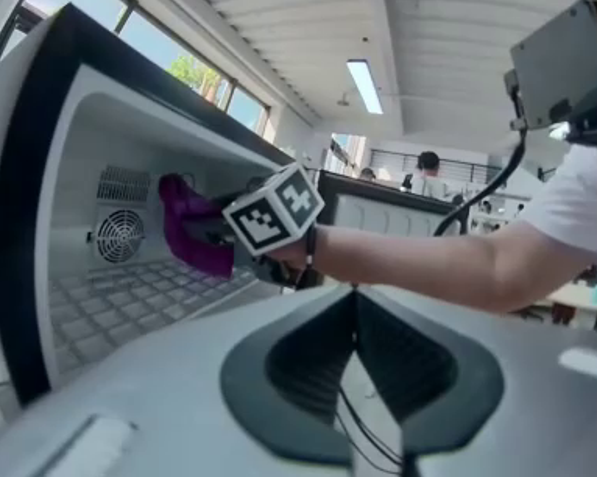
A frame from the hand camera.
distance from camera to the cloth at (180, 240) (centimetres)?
about 33.6 centimetres
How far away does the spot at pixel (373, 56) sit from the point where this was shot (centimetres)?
about 190.0 centimetres
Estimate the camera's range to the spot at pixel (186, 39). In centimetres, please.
about 195.8 centimetres
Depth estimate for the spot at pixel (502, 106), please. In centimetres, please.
about 189.7 centimetres
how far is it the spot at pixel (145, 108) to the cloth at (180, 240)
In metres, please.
about 0.251 metres
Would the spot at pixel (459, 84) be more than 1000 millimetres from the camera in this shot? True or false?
true
